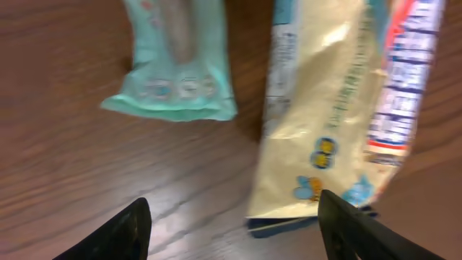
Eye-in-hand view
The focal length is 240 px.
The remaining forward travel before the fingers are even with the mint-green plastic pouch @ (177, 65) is 2.5 in.
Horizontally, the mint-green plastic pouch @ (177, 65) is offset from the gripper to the left.
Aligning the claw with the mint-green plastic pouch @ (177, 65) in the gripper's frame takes 1.2 in left and 1.9 in up.
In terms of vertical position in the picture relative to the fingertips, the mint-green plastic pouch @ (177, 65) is further up.
